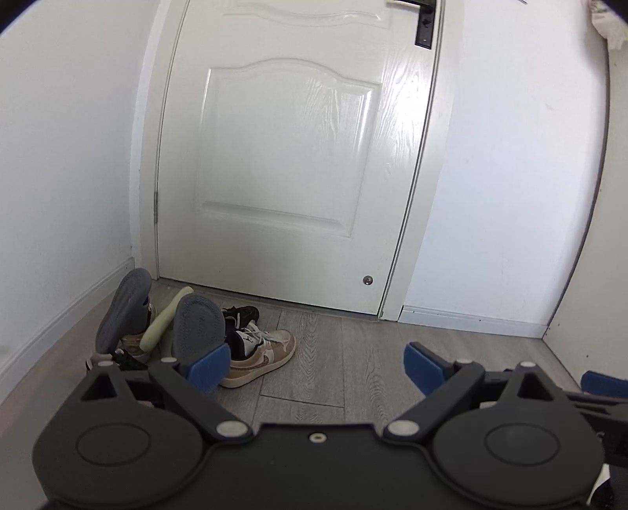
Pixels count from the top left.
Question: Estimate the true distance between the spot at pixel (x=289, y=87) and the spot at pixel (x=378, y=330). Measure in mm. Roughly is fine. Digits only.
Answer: 756

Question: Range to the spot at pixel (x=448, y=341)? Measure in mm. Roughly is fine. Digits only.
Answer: 878

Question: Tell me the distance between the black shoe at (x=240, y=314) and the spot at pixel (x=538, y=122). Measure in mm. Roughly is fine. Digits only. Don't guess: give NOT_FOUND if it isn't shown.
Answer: 1063

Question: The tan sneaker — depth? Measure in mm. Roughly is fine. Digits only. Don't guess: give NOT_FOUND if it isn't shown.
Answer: 609

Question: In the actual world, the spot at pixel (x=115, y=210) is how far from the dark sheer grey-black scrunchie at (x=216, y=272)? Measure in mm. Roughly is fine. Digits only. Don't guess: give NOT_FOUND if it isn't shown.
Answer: NOT_FOUND

